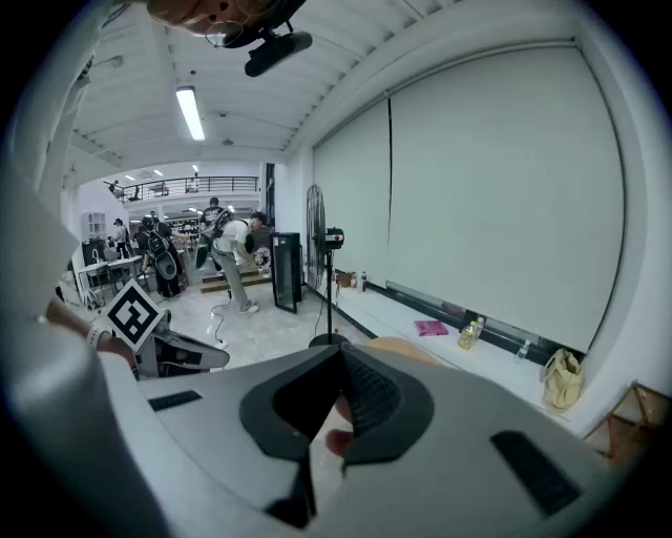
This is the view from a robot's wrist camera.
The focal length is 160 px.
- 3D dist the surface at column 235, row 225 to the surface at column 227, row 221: 0.16 metres
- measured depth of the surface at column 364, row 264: 1.83 metres
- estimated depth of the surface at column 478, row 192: 0.78 metres
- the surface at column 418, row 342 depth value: 1.05 metres
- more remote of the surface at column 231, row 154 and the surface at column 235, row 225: The surface at column 231, row 154
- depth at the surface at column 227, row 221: 1.85 metres
